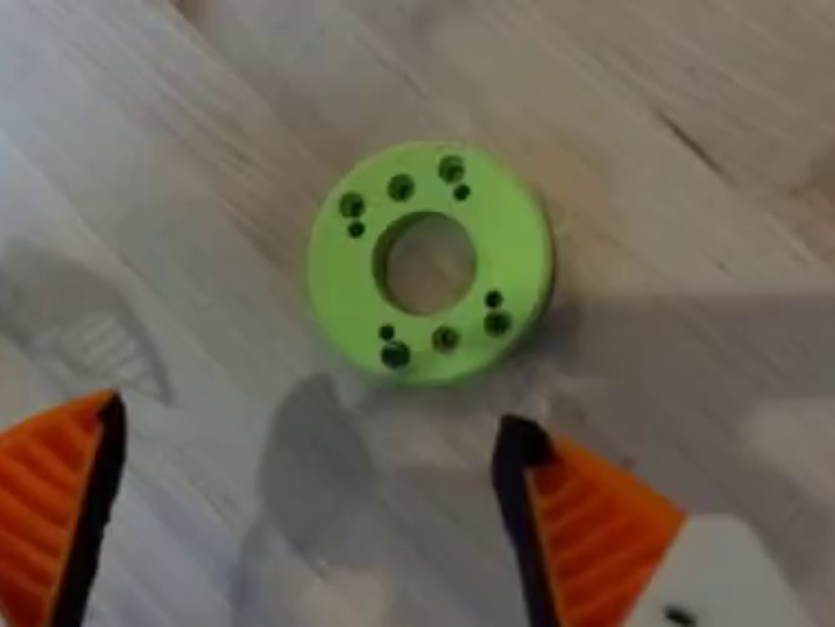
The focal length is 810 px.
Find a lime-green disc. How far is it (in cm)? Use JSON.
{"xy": [418, 179], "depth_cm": 29.3}
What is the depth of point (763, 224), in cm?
28.0
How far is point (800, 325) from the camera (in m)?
0.278
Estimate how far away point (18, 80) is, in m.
0.358
